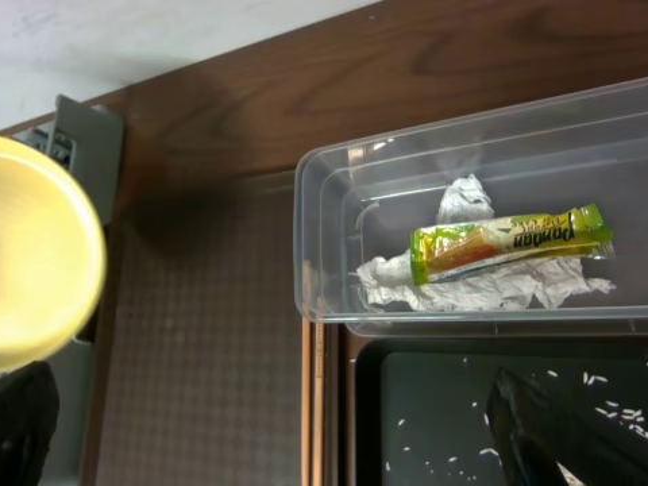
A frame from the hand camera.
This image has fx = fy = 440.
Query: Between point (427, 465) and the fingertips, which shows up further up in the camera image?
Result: the fingertips
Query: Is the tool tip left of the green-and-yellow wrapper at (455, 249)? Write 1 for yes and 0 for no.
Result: 1
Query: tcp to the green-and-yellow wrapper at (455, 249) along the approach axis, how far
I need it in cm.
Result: 22.9
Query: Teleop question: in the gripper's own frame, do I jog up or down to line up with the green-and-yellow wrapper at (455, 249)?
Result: down
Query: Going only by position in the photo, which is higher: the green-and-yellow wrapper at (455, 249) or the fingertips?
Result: the green-and-yellow wrapper at (455, 249)
